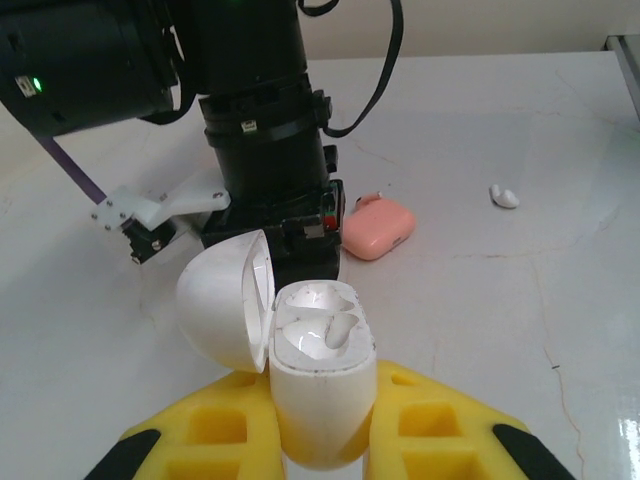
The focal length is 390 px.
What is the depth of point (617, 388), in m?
0.206
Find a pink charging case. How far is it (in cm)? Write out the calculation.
Pixel: (381, 224)
Edges: (354, 214), (398, 243)
Size in pixels = sqrt((398 - 354)^2 + (243 - 214)^2) = 53 px
Actual size ≈ 4.2 cm
Distance = focal length * actual size / size in pixels = 390 * 4.2 / 53 = 30.9 cm
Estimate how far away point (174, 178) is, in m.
0.450
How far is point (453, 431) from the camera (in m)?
0.066
